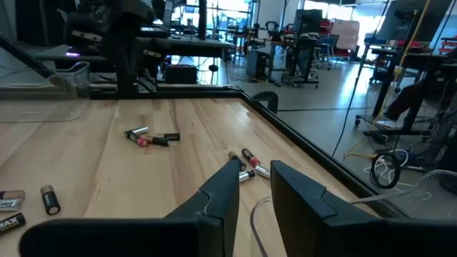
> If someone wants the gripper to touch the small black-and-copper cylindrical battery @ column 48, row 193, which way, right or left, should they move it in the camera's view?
left
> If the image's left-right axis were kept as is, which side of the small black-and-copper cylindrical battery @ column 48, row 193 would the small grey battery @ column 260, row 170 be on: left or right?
right
